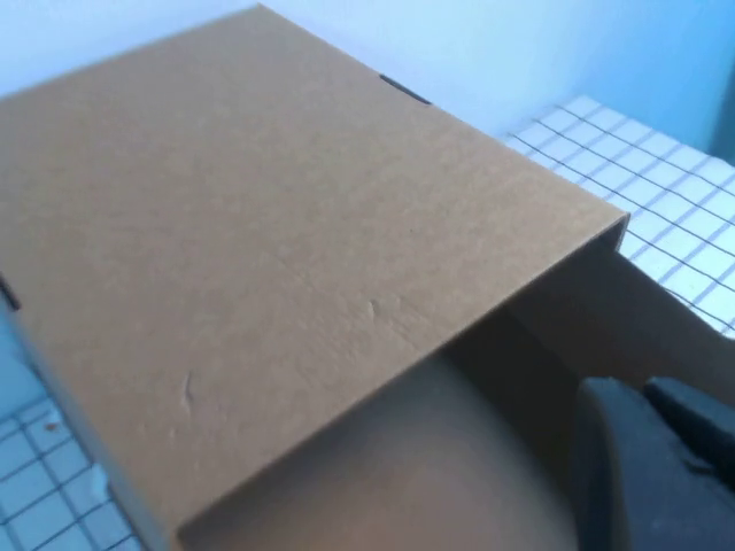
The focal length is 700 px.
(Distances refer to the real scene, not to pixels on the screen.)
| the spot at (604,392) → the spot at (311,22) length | 43.5 cm. |
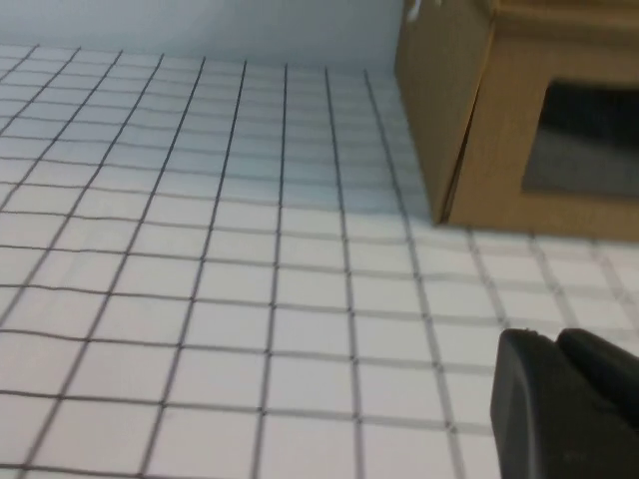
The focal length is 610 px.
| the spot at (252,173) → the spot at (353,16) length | 26.5 cm. |
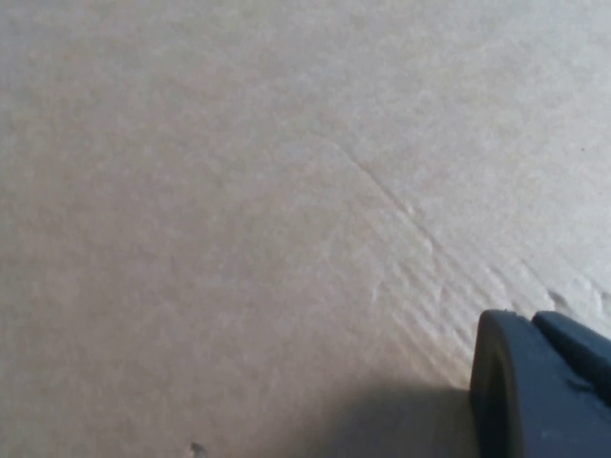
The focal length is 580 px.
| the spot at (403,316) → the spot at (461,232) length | 3.2 cm. |
